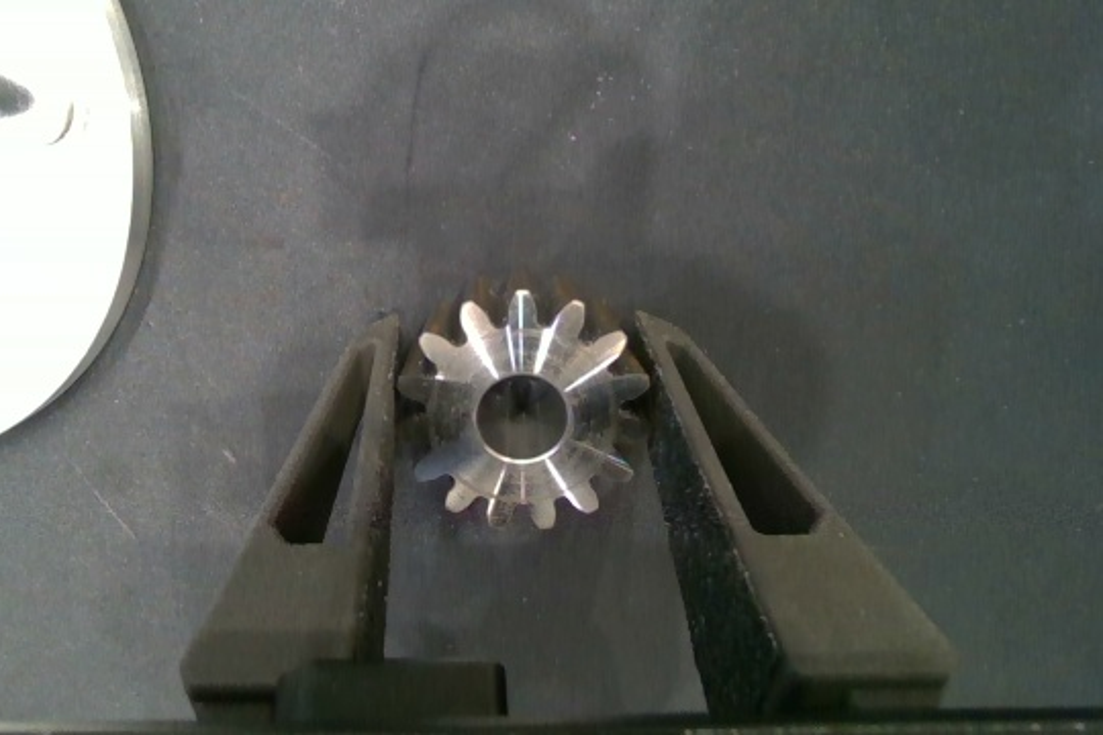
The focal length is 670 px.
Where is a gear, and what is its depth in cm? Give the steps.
Position in the image: (523, 397)
Edges: (529, 511), (535, 309)
Size in the image = √((535 − 529)² + (511 − 309)²) = 202 px
Physical size ≈ 3.4 cm
Distance = focal length × physical size ÷ size in the image = 670 × 3.4 ÷ 202 = 11.3 cm
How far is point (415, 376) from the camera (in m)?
0.112
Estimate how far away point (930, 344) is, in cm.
12.8
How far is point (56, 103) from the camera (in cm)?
11.5
